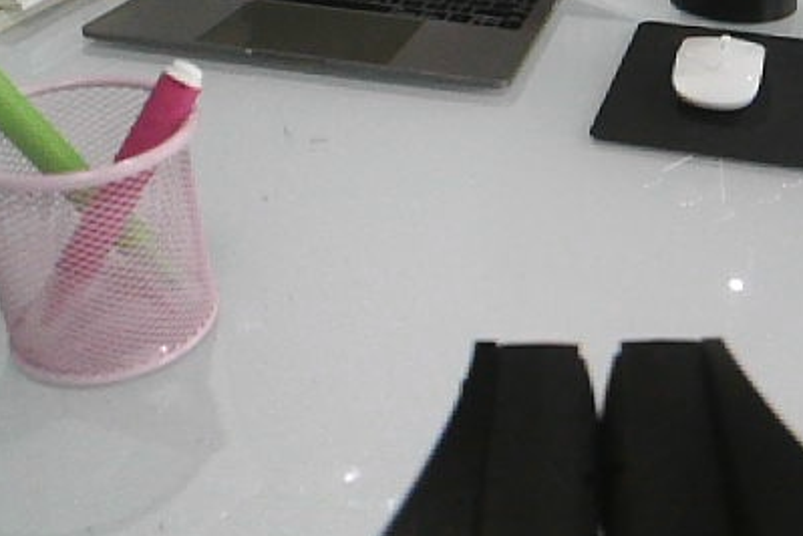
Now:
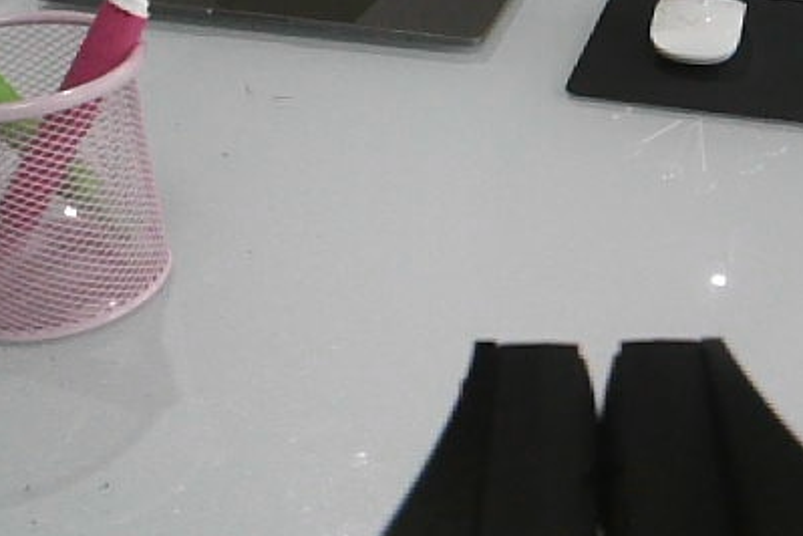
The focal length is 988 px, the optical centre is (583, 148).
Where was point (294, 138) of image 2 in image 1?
[331, 181]
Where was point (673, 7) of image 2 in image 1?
[694, 52]
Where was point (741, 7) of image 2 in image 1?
[761, 51]
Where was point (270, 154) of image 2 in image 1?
[308, 197]
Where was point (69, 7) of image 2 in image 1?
[116, 48]
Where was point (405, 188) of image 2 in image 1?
[436, 234]
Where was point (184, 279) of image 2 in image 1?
[229, 323]
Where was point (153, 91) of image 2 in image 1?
[197, 132]
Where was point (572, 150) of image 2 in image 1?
[595, 196]
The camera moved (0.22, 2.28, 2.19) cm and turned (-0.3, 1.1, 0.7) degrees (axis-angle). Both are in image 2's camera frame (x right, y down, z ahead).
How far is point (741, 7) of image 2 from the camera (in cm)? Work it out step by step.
Match in image 1: (761, 51)
Lens distortion: small
Without the rotation = (761, 51) rotated by (0.3, -1.1, -0.7) degrees = (740, 44)
Parallax in y = 44 − 7 = 37 px
Pixels from centre = 44 − 148 = -104 px
Depth = (focal length × move down − pixels from centre × move ahead) ÷ parallax = (988 × 2.28 − (-104) × 2.19) ÷ 37 = (2252.64 − (-227.76)) ÷ 37 = 2480.4 ÷ 37 = 67.0 cm
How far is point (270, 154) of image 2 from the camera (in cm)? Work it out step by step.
Match in image 1: (308, 197)
Lens distortion: small
Without the rotation = (308, 197) rotated by (0.3, -1.1, -0.7) degrees = (288, 196)
Parallax in y = 196 − 154 = 42 px
Pixels from centre = 196 − 148 = 48 px
Depth = (focal length × move down − pixels from centre × move ahead) ÷ parallax = (988 × 2.28 − 48 × 2.19) ÷ 42 = (2252.64 − 105.12) ÷ 42 = 2147.52 ÷ 42 = 51.1 cm
